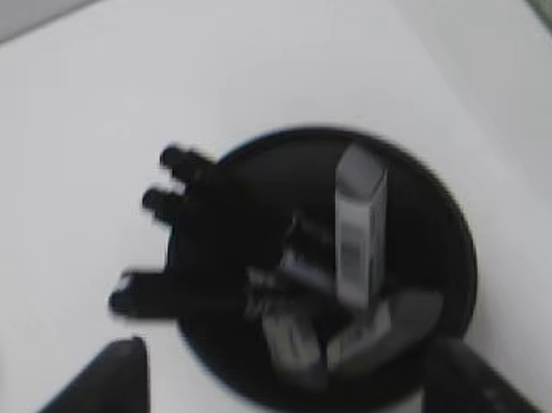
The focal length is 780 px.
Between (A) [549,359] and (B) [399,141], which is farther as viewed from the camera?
(B) [399,141]

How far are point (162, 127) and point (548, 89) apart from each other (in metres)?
0.15

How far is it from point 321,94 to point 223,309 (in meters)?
0.14

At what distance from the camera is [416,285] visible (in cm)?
18.8

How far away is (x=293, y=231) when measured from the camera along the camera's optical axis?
7.37 inches

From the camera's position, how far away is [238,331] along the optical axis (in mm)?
190

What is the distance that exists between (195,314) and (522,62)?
18.1 centimetres

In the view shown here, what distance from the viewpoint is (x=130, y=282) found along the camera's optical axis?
0.18 m

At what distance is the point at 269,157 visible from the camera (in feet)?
0.63

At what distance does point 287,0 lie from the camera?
314 millimetres

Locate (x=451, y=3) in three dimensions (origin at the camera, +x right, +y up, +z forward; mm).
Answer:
(70, 81, 309)

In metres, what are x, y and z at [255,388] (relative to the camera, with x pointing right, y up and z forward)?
(-0.005, -0.043, 0.183)

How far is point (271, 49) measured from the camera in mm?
308

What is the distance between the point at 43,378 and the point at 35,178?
0.08m

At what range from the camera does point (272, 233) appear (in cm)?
18.7

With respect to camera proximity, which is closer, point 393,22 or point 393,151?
point 393,151

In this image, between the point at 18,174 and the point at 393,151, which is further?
the point at 18,174
